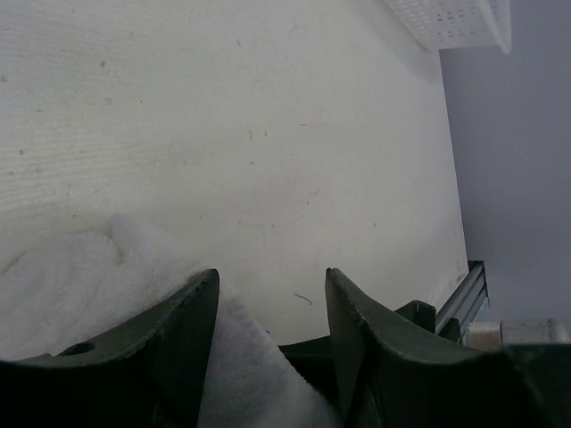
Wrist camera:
fingertips to the white perforated plastic basket at (442, 24) = 43.6 centimetres
the plain white terry-cloth towel at (74, 287) left-right offset = left: 8.5 centimetres
